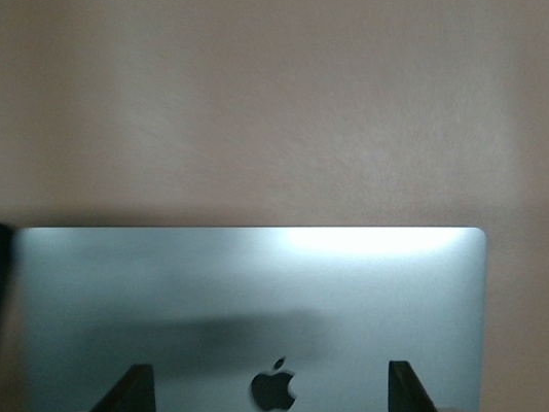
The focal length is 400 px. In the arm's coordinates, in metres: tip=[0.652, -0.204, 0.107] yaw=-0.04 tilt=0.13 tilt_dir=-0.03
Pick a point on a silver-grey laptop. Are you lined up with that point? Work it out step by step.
Silver-grey laptop: at (236, 312)
Spot straight below the gripper: (262, 300)
Offset right in the picture ≈ -0.018 m
Offset up in the picture ≈ -0.008 m
Picture right, in the arm's axes = (cos(yaw), sin(yaw)) = (cos(-0.04), sin(-0.04)) = (0.999, -0.040)
Picture up, in the arm's axes = (-sin(yaw), cos(yaw)) = (0.040, 0.999)
Move = offset right × picture right + offset up × picture up = -0.018 × (0.999, -0.040) + (-0.008) × (0.040, 0.999) = (-0.018, -0.007) m
Goal = tip + move = (0.652, -0.204) + (-0.018, -0.007) = (0.634, -0.211) m
Length of the move = √((-0.018)² + (-0.007)²) = 0.019 m
Lined up (within 0.02 m)? 0.019 < 0.02, so yes
